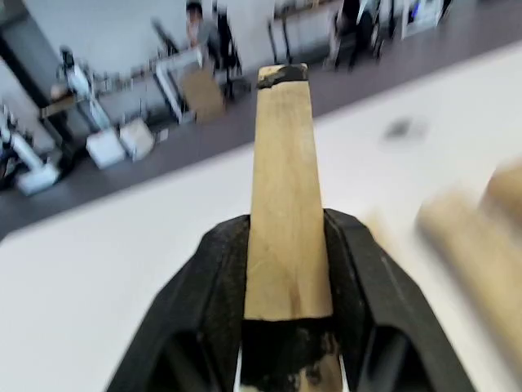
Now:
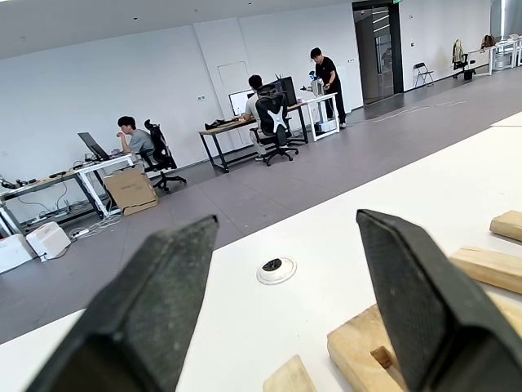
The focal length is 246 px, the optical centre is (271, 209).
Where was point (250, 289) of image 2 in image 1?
[376, 146]
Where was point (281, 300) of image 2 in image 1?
[416, 154]
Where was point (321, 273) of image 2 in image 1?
[463, 134]
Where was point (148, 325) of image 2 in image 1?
on the gripper
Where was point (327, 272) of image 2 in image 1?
[470, 132]
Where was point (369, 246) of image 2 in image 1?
on the gripper
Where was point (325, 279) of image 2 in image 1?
[469, 138]
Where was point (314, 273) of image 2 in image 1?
[454, 134]
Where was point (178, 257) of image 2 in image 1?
on the gripper
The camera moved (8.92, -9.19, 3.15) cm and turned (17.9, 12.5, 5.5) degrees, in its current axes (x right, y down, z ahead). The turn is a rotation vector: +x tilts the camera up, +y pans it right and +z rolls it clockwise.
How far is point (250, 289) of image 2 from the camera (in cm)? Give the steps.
Match in image 1: (376, 146)
Lens distortion: small
With the camera's turn undone = (376, 146) rotated by (-17.9, -12.5, -5.5) degrees = (312, 219)
Disparity in y = 219 − 289 = -70 px
Pixels from centre = 219 − 209 = 10 px
Depth = (focal length × move down − pixels from centre × move ahead) ÷ disparity = (246 × (-9.19) − 10 × 3.15) ÷ (-70) = (-2260.74 − 31.5) ÷ (-70) = -2292.24 ÷ (-70) = 32.7 cm
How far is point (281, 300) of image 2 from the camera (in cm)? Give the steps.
Match in image 1: (416, 154)
Lens distortion: small
With the camera's turn undone = (416, 154) rotated by (-17.9, -12.5, -5.5) degrees = (347, 224)
Disparity in y = 224 − 300 = -76 px
Pixels from centre = 224 − 209 = 15 px
Depth = (focal length × move down − pixels from centre × move ahead) ÷ disparity = (246 × (-9.19) − 15 × 3.15) ÷ (-76) = (-2260.74 − 47.25) ÷ (-76) = -2307.99 ÷ (-76) = 30.4 cm
